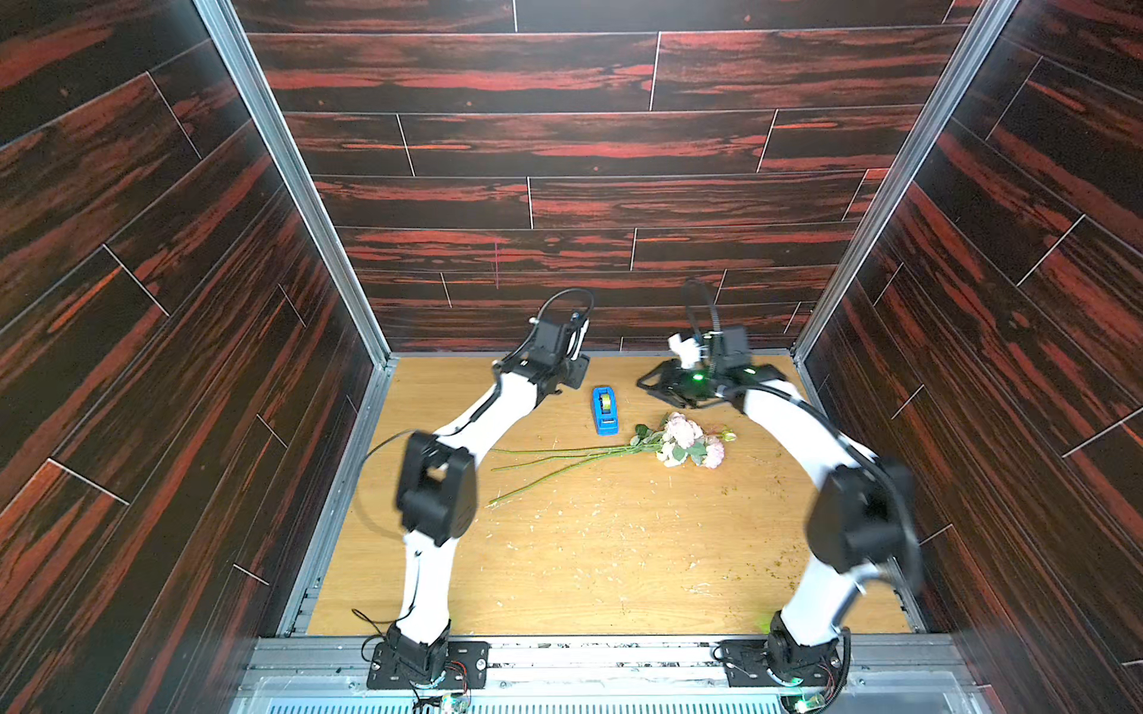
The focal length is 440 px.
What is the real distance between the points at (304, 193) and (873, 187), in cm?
115.2
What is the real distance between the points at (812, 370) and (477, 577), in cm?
103.3
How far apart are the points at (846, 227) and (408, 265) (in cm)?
98.7
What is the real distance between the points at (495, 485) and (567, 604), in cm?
29.2
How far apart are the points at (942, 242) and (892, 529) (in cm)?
58.5
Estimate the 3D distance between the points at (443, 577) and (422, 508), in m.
0.134
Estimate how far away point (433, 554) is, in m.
0.570
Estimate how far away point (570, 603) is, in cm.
81.6
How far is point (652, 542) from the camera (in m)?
0.891
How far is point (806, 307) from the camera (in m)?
1.130
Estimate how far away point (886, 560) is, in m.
0.517
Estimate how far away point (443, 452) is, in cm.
56.8
